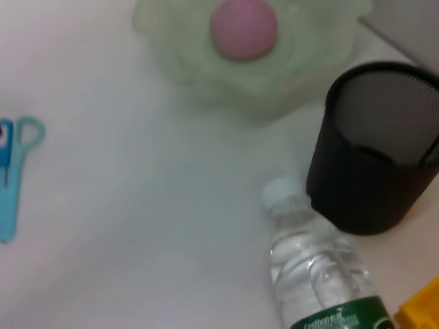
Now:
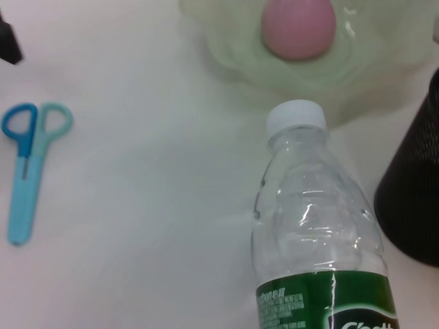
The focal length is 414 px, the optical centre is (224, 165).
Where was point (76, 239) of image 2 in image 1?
[54, 236]
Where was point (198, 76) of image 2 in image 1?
[155, 80]
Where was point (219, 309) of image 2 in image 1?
[176, 285]
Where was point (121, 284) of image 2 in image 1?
[94, 271]
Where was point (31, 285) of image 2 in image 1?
[19, 278]
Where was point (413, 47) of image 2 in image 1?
[339, 45]
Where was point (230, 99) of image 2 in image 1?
[184, 100]
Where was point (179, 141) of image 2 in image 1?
[139, 143]
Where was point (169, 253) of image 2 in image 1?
[133, 242]
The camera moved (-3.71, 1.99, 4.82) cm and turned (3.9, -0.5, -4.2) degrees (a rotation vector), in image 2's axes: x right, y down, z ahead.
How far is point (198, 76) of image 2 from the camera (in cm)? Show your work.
In image 1: (155, 80)
Lens distortion: small
Corrected for the turn = (155, 80) rotated by (-3.9, 0.5, 4.2) degrees = (165, 104)
Parallax in x = 165 - 198 = -33 px
Pixels from centre = 165 - 224 = -59 px
Depth = (focal length × move right - pixels from centre × move ahead) / parallax = (414 × (-3.71) - (-59) × 4.82) / (-33) = (-1535.94 - (-284.38)) / (-33) = -1251.56 / (-33) = 37.9 cm
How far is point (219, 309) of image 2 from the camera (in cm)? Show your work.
In image 1: (176, 285)
Lens distortion: small
Corrected for the turn = (176, 285) rotated by (-3.9, 0.5, 4.2) degrees = (169, 312)
Parallax in x = 169 - 219 = -50 px
Pixels from centre = 169 - 224 = -55 px
Depth = (focal length × move right - pixels from centre × move ahead) / parallax = (414 × (-3.71) - (-55) × 4.82) / (-50) = (-1535.94 - (-265.1)) / (-50) = -1270.84 / (-50) = 25.4 cm
